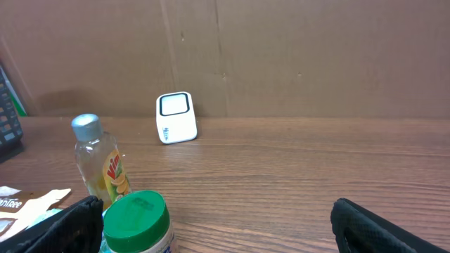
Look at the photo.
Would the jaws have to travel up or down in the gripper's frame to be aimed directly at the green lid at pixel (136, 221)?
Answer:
It's down.
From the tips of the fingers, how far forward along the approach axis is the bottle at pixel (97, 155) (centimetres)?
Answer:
17.2 centimetres more.
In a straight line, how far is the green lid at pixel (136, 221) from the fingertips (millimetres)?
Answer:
170 millimetres in a straight line.
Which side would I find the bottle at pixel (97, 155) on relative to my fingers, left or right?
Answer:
Left.
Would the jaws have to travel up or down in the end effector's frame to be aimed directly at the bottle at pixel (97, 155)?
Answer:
Move down.
